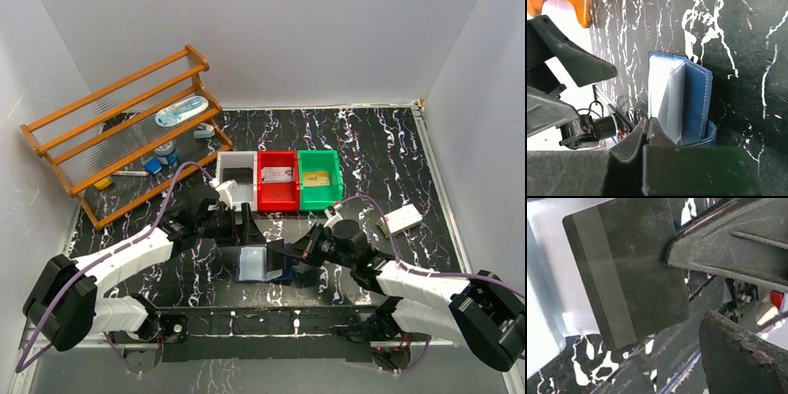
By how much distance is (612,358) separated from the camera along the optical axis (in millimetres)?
313

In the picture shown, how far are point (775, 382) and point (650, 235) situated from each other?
12.5 centimetres

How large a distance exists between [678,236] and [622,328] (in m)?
0.06

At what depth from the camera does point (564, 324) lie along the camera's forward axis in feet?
0.81

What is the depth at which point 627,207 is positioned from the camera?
18.9 cm

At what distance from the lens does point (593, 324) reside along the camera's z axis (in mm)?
249

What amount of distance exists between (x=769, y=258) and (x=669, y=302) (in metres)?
0.06

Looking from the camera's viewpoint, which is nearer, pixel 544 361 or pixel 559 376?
pixel 544 361

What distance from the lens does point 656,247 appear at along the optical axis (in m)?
0.20

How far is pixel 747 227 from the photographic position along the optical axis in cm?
21.1

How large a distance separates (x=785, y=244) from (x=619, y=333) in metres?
0.10

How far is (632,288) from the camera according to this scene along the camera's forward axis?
8.29 inches

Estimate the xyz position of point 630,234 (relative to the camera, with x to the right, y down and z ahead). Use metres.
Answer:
(-0.014, -0.031, 0.196)

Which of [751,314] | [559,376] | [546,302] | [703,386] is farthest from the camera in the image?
[751,314]

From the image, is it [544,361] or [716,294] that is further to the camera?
[716,294]

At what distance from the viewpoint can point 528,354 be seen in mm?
228

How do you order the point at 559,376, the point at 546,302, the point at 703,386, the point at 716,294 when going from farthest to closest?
1. the point at 703,386
2. the point at 716,294
3. the point at 559,376
4. the point at 546,302

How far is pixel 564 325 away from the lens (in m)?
0.25

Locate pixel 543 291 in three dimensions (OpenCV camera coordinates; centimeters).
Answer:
(-6.7, -0.3, 22.6)

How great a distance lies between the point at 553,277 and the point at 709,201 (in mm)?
189

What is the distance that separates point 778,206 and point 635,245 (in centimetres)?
7.7

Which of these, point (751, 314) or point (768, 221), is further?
point (751, 314)

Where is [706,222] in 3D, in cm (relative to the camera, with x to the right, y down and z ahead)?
(2.5, -3.8, 20.6)
